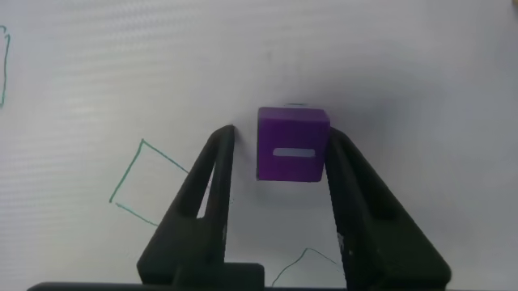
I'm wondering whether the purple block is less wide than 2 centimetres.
no
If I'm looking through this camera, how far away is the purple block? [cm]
12.3 centimetres
